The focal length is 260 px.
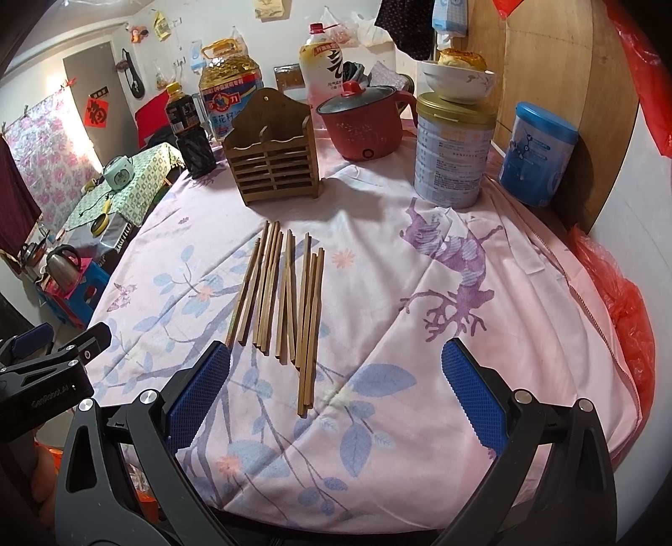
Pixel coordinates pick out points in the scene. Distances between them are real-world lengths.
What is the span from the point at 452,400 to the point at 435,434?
0.130 ft

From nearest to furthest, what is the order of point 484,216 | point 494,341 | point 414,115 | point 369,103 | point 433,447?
point 433,447, point 494,341, point 484,216, point 369,103, point 414,115

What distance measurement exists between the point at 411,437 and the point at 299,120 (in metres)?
0.471

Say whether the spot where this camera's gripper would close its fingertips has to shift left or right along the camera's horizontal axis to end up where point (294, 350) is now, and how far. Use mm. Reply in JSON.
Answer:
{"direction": "left", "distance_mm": 47}

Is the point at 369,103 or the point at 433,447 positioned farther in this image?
the point at 369,103

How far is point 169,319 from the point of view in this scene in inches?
12.28

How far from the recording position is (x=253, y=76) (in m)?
0.488

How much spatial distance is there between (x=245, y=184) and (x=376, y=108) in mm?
277

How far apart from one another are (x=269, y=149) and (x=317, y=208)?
0.130m

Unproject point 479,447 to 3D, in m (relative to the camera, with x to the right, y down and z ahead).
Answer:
(0.137, 0.172, 0.176)

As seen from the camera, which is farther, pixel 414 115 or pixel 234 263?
pixel 414 115

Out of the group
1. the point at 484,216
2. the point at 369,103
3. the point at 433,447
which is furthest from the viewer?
the point at 369,103

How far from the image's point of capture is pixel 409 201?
0.417 meters

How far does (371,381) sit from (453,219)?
27.5 centimetres

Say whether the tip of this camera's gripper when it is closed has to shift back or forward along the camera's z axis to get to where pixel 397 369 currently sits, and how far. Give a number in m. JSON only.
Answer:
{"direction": "forward", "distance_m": 0.119}

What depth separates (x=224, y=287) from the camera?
1.115ft

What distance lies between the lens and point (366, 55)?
1806mm

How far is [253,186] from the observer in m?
0.429

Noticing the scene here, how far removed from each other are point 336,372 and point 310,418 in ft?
0.183

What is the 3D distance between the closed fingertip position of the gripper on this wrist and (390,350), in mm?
154

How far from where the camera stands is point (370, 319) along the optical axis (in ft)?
0.951

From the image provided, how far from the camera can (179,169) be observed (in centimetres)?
208.1

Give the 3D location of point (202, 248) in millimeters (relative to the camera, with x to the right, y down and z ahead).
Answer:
(-229, -36, 399)

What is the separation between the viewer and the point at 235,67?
454mm

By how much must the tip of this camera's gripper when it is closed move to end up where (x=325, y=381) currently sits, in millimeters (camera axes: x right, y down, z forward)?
(-13, 79, 119)

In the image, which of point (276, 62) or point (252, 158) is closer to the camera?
point (252, 158)

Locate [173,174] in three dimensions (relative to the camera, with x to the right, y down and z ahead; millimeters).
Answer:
(-1433, -826, 1835)
